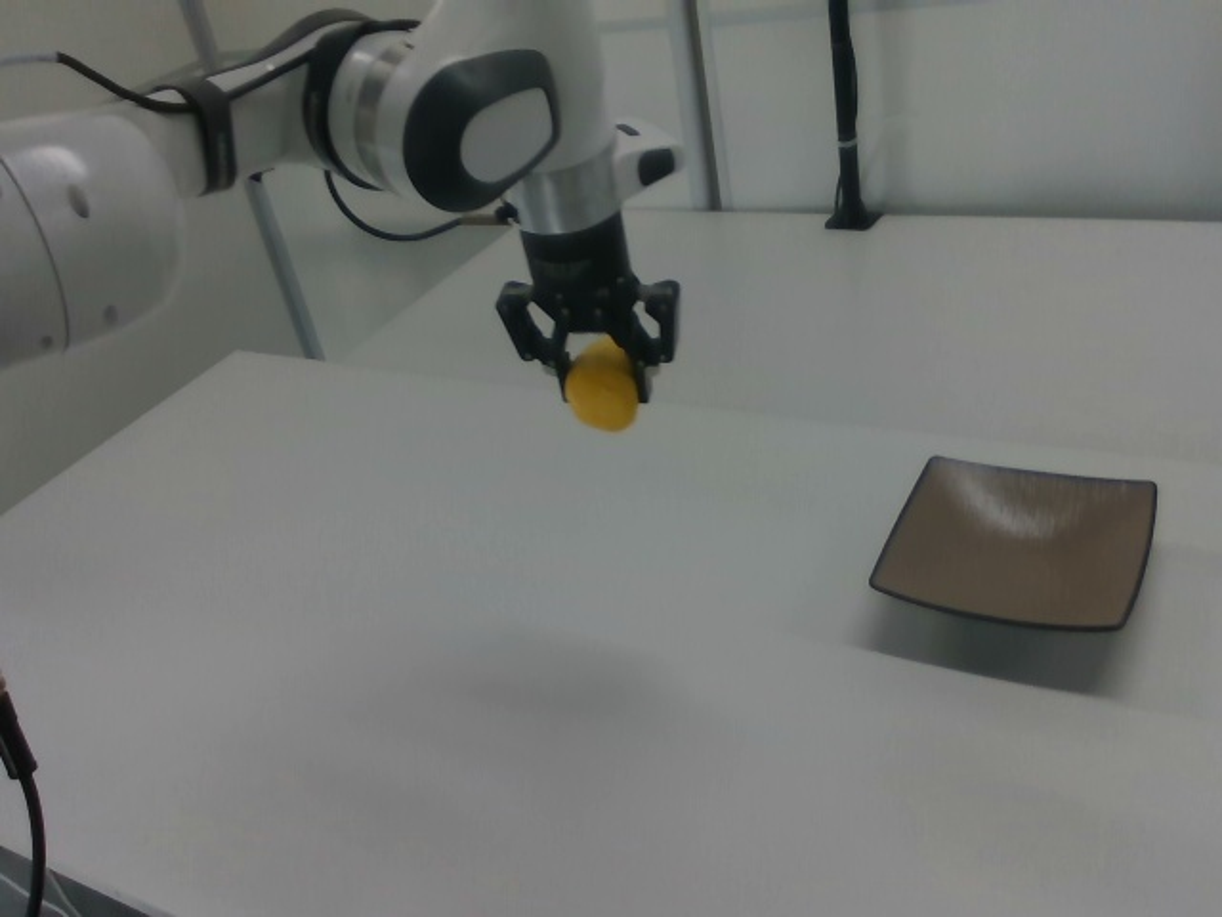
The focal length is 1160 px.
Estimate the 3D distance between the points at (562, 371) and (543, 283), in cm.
10.2
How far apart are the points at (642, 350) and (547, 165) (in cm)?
18.4
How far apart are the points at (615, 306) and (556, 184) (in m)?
0.12
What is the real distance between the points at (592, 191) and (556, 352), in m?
0.16
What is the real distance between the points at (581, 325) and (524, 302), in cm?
4.8
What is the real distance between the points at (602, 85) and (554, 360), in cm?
23.3
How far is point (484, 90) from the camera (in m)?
0.66
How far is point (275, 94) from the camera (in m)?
0.70
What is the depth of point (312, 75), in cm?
70.7
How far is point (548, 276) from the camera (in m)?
0.82
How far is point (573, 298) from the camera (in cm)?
86.1
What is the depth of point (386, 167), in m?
0.68
